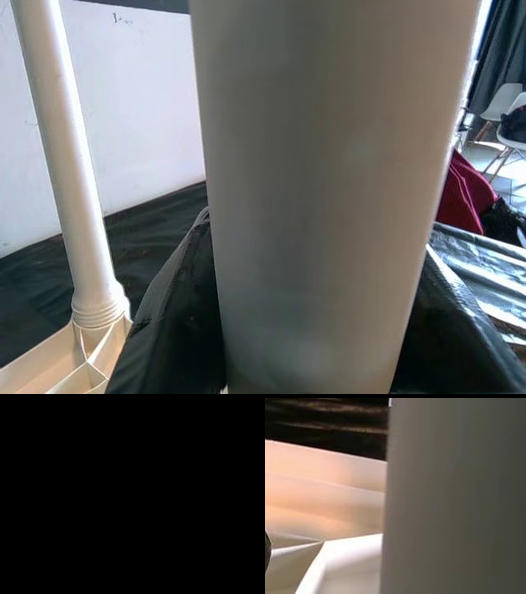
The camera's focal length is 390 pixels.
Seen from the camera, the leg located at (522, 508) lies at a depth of 0.06 m.
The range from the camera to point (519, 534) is 0.06 m.
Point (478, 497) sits 0.07 m from the camera.
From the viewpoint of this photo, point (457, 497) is 0.07 m away.
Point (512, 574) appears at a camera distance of 0.06 m.
